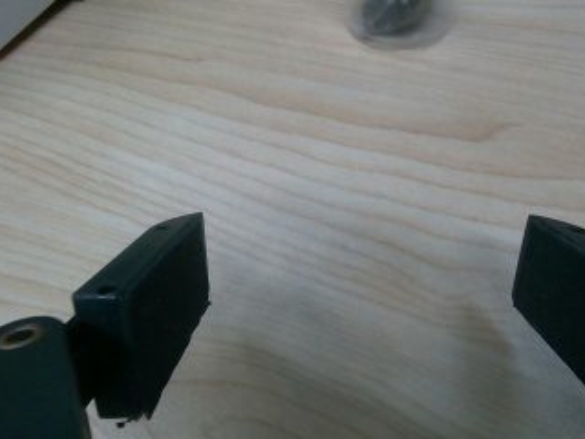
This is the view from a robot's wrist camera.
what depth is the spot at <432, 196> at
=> Around 12.9cm
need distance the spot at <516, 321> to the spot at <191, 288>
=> Around 8.6cm
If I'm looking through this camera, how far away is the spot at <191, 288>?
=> Around 8.8cm
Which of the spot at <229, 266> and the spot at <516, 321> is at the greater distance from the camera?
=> The spot at <229, 266>
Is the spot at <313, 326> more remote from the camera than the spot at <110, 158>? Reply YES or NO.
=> NO
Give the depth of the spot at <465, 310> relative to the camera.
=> Around 10.8cm
